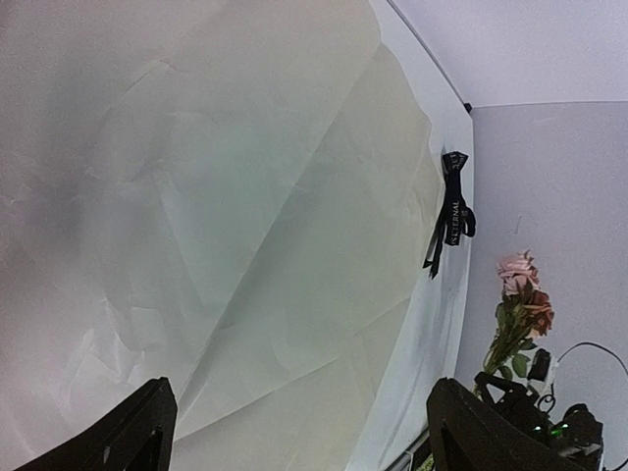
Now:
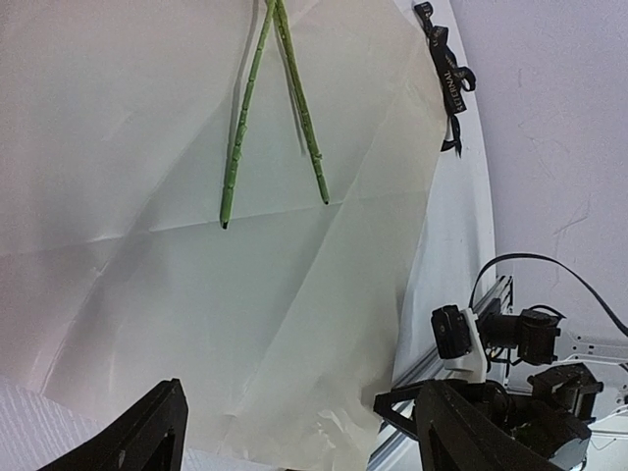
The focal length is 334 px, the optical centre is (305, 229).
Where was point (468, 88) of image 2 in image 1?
[467, 232]
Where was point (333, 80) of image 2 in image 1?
[357, 282]
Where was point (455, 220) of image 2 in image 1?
[425, 367]
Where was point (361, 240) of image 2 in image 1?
[346, 414]
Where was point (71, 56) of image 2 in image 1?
[133, 311]
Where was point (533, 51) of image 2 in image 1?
[537, 202]
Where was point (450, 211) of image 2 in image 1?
[423, 361]
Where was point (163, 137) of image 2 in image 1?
[214, 379]
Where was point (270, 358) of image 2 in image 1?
out of view
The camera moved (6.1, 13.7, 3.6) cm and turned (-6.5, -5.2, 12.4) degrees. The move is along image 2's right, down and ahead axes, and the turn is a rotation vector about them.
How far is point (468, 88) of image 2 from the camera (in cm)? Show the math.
Same point in image 1: (467, 232)
Lens distortion: too large to triangulate
Estimated depth ≈ 57.7 cm
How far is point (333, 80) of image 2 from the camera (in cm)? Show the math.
Same point in image 1: (357, 282)
Lens distortion: too large to triangulate
Estimated depth ≈ 28.7 cm
